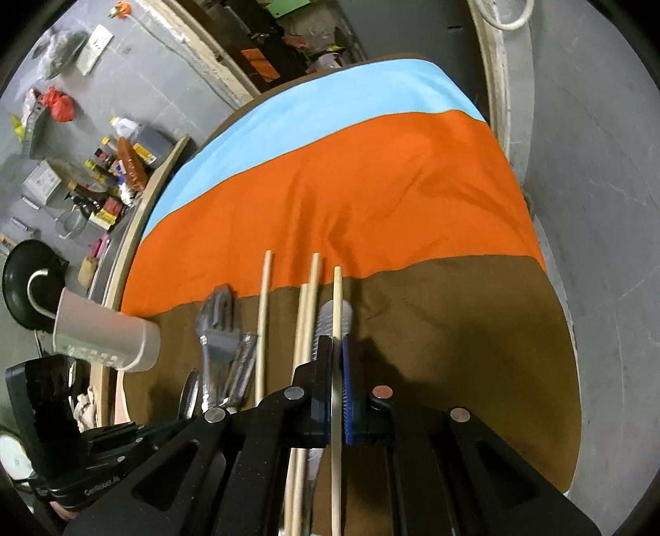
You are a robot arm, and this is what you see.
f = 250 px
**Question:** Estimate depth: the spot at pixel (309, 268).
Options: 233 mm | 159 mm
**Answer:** 159 mm

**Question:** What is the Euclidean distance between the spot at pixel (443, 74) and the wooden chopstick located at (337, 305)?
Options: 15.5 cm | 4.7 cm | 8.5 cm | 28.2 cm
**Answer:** 28.2 cm

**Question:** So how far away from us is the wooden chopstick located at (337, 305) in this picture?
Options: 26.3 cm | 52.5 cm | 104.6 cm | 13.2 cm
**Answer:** 13.2 cm

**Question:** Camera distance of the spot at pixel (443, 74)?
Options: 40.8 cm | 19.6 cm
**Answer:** 19.6 cm

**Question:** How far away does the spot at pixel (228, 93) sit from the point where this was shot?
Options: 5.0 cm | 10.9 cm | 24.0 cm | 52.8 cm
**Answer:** 52.8 cm

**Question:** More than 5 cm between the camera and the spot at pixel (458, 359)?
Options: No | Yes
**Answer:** Yes

